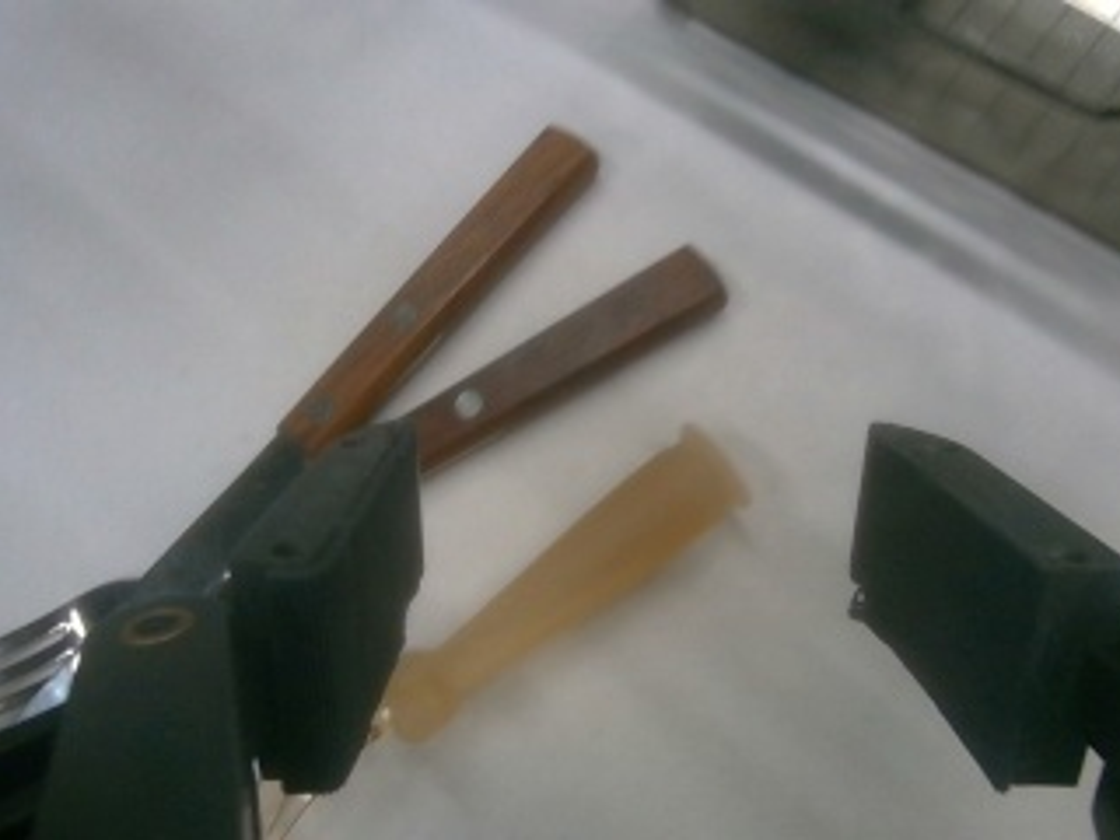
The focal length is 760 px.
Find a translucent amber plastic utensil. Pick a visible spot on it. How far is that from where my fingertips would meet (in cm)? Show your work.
Where the fingertips would meet: at (629, 465), depth ~ 11.2 cm
Translucent amber plastic utensil: at (677, 498), depth ~ 14.7 cm
Ahead = object depth - fingertip depth = 14.7 - 11.2 = 3.5 cm
Right of the fingertips ~ 1.2 cm
Down from the fingertips ~ 0.8 cm
Total distance = sqrt(ahead**2 + right**2 + down**2) = sqrt(3.5**2 + 1.2**2 + 0.8**2) = 3.8 cm
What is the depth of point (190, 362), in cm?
18.6
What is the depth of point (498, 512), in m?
0.166
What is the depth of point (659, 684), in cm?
15.2
